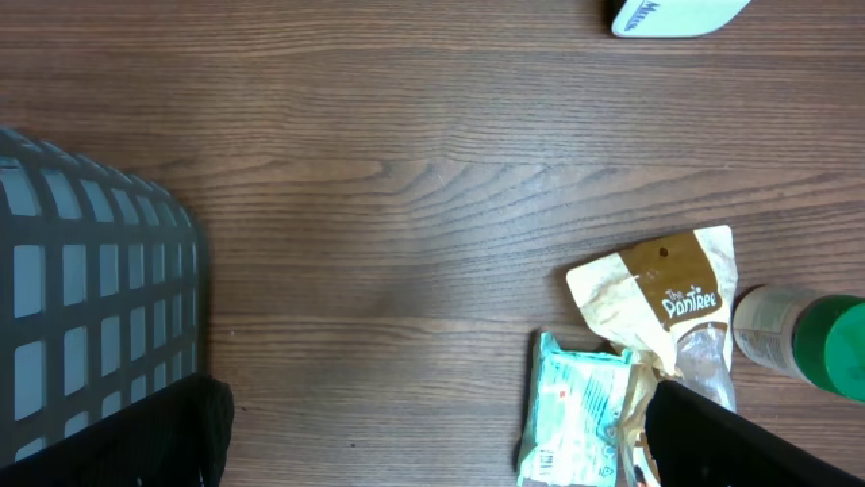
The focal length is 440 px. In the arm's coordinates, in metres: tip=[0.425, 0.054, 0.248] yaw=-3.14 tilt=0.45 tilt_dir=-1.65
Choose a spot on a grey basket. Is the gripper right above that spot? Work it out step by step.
Grey basket: at (103, 244)
Spot straight below the gripper: (420, 285)
Offset right in the image ≈ -0.146 m
Offset up in the image ≈ 0.031 m
Image right, in the arm's axes = (cos(yaw), sin(yaw)) = (cos(-3.14), sin(-3.14)) = (-1.000, -0.002)
Image up, in the arm's axes = (-sin(yaw), cos(yaw)) = (0.002, -1.000)
Move = offset right × image right + offset up × image up = -0.146 × (-1.000, -0.002) + 0.031 × (0.002, -1.000) = (0.146, -0.031) m
Goal = tip + move = (0.425, 0.054) + (0.146, -0.031) = (0.571, 0.023) m
Distance to move = √(0.146² + (-0.031)²) = 0.149 m
Lined up (within 0.02 m)? 0.149 ≥ 0.02, so no
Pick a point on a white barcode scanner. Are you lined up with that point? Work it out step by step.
White barcode scanner: at (658, 25)
Spot straight below the gripper: (420, 285)
Offset right in the image ≈ 0.175 m
Offset up in the image ≈ 0.199 m
Image right, in the arm's axes = (cos(yaw), sin(yaw)) = (cos(-3.14), sin(-3.14)) = (-1.000, -0.002)
Image up, in the arm's axes = (-sin(yaw), cos(yaw)) = (0.002, -1.000)
Move = offset right × image right + offset up × image up = 0.175 × (-1.000, -0.002) + 0.199 × (0.002, -1.000) = (-0.175, -0.199) m
Goal = tip + move = (0.425, 0.054) + (-0.175, -0.199) = (0.250, -0.145) m
Distance to move = √((-0.175)² + (-0.199)²) = 0.265 m
Lined up (within 0.02 m)? 0.265 ≥ 0.02, so no
